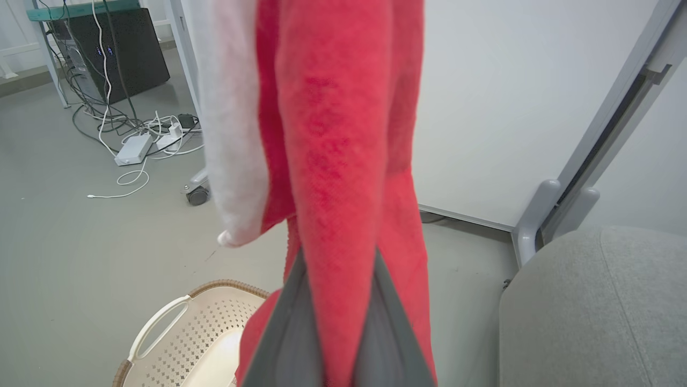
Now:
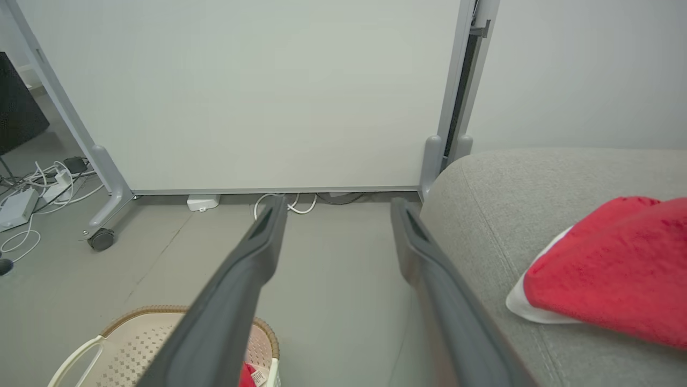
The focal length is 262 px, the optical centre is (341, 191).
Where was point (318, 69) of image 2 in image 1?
[442, 82]
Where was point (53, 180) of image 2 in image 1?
[167, 131]
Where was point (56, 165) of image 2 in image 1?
[171, 118]
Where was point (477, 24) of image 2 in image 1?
[652, 66]
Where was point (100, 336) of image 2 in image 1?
[188, 296]
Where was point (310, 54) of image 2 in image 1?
[438, 65]
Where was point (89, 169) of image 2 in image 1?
[197, 126]
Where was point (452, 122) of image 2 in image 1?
[579, 169]
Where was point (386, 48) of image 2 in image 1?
[529, 74]
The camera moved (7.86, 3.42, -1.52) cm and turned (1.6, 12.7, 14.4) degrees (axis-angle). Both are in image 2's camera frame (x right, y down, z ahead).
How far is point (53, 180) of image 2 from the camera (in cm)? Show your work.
Same point in image 1: (167, 131)
Lens distortion: too large to triangulate
Depth ≈ 98.3 cm
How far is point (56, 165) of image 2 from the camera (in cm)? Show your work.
Same point in image 1: (171, 118)
Lens distortion: too large to triangulate
Depth ≈ 100.2 cm
